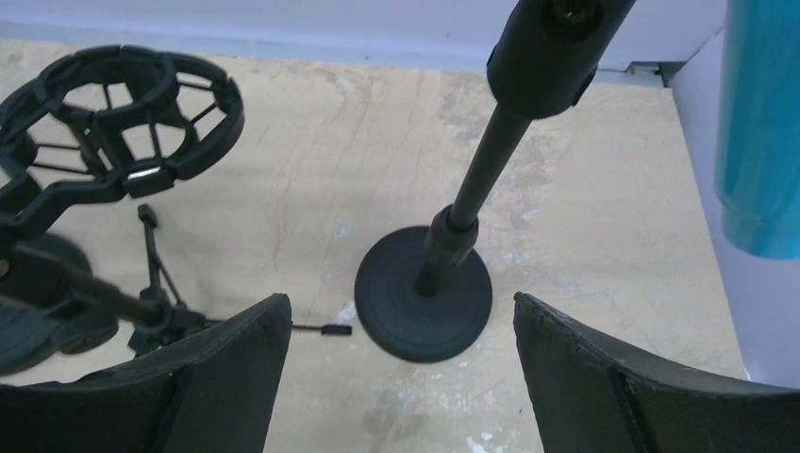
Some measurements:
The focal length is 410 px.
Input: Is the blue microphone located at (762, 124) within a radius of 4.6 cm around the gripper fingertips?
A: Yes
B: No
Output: B: No
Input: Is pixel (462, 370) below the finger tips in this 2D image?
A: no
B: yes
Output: B: yes
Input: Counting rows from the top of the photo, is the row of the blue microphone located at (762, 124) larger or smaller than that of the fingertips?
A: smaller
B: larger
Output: A: smaller
